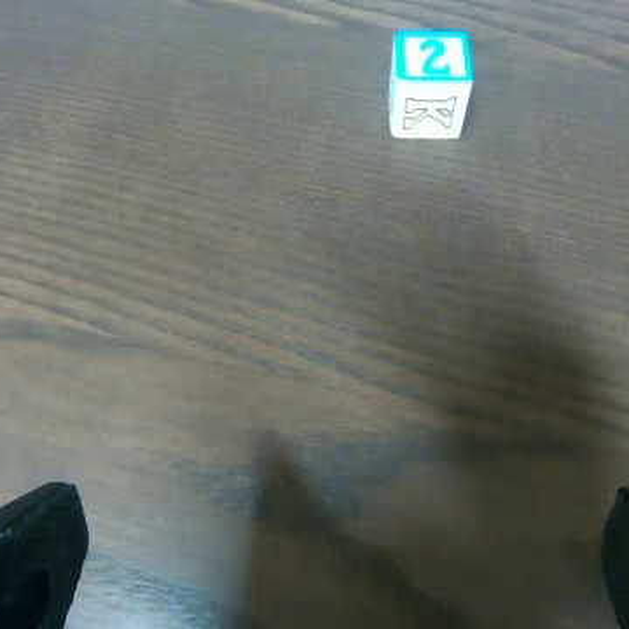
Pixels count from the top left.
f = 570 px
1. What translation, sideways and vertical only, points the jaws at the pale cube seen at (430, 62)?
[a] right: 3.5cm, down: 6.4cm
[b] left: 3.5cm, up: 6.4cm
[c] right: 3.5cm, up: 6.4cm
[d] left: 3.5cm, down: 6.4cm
[c] right: 3.5cm, up: 6.4cm
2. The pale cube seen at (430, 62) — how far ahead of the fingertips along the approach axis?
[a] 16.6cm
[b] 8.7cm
[a] 16.6cm
